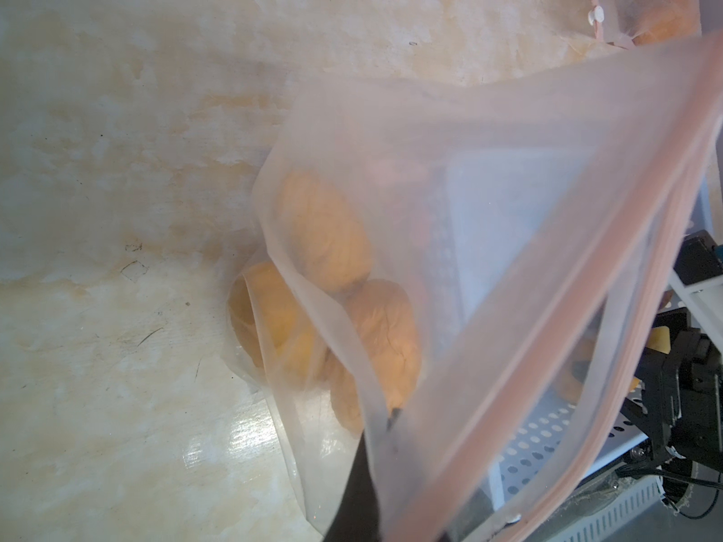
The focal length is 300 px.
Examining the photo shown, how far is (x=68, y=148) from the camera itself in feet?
0.70

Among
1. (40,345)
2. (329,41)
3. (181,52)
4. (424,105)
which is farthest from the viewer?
(424,105)

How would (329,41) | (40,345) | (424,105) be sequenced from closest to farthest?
(40,345)
(329,41)
(424,105)

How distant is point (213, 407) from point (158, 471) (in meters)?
0.05

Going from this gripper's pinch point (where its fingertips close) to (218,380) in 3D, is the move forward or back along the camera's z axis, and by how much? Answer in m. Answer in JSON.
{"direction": "forward", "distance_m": 0.140}

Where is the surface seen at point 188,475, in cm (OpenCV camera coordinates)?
(-12.2, 13.7, 23.0)

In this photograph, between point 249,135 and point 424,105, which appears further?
point 424,105

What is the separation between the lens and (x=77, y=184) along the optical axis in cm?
21.4

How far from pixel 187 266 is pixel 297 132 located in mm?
132

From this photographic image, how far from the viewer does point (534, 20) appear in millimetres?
345

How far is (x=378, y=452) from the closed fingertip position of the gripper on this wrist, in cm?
2.0

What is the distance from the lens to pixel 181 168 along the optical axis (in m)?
0.23

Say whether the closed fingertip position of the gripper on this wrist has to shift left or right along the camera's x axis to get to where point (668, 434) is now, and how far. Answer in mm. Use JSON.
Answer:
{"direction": "right", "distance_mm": 236}

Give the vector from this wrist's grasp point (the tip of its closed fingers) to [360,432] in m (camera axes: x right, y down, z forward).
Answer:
(-0.006, 0.052, 0.106)

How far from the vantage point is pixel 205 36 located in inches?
9.37

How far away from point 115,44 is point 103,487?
28.3cm

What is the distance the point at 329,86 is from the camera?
26.7 cm

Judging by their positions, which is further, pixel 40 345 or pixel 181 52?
pixel 181 52

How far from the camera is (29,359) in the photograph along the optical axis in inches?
8.09

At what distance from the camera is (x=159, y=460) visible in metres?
0.23

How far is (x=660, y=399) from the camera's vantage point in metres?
0.22

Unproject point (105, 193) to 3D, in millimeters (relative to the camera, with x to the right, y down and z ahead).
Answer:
(-173, -50, 218)

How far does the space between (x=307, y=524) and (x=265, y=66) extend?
35.1cm

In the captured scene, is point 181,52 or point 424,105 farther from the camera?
point 424,105

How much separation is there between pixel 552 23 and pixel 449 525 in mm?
500

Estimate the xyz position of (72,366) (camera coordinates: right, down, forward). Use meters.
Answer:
(-0.186, 0.057, 0.212)

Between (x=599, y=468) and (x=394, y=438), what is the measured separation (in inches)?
16.92
